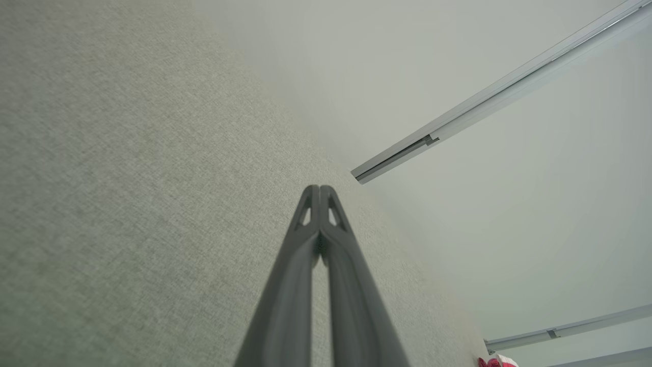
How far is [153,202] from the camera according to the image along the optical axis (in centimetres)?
15.4

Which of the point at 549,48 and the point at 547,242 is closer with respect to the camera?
the point at 549,48

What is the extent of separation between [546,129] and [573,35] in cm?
21.8

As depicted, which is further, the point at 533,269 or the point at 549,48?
the point at 533,269

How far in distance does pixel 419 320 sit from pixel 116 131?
38.7cm

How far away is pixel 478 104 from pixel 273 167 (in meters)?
0.595

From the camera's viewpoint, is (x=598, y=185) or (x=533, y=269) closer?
(x=598, y=185)

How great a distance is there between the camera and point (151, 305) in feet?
0.419

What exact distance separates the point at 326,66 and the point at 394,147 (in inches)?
11.32

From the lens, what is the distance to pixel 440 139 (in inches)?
26.96

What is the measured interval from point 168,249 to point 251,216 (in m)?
0.069

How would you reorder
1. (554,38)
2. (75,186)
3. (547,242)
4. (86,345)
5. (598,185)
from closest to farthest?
(86,345)
(75,186)
(554,38)
(598,185)
(547,242)

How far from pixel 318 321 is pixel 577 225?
0.953 meters

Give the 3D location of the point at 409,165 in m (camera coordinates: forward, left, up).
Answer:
(0.738, -0.251, 0.030)

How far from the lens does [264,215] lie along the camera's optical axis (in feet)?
0.714

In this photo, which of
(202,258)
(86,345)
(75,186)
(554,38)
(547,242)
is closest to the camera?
(86,345)

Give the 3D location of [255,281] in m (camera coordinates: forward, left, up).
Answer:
(0.180, 0.051, -0.078)

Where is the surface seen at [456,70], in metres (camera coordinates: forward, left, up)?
(0.586, -0.313, 0.252)

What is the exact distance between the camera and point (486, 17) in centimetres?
52.3

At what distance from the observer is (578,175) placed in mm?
659

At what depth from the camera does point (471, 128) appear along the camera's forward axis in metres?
0.653

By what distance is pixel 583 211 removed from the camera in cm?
70.8

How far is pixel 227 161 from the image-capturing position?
218 millimetres
